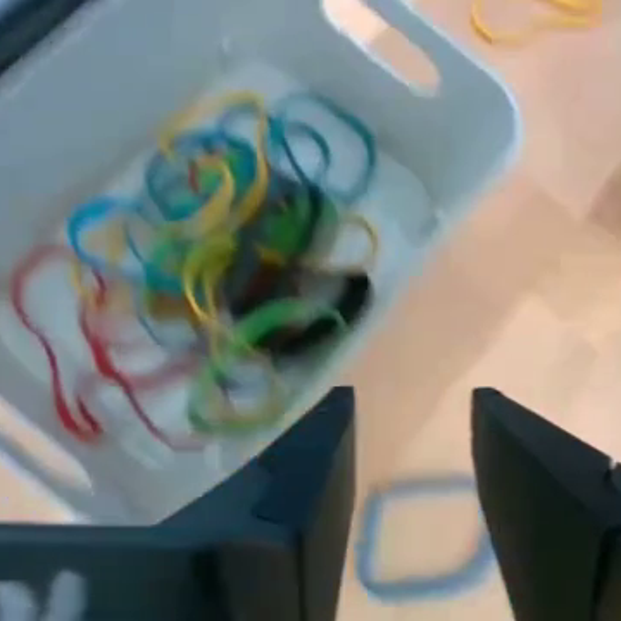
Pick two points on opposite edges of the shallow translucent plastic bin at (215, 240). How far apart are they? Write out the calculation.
True span ~ 15.1 cm
Edges: (10, 70), (350, 352)
Apparent span = sqrt((350 - 10)**2 + (352 - 70)**2) = 442 px
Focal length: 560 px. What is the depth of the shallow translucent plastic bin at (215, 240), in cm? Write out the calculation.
Distance from the camera = focal length * true span / apparent span = 560 * 15.1 / 442 = 19.1 cm
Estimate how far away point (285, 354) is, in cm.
22.0
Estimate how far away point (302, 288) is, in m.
0.23
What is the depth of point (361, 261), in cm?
25.6
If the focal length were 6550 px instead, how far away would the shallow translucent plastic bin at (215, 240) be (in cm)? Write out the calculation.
Distance from the camera = focal length * true span / apparent span = 6550 * 15.1 / 442 = 223.8 cm
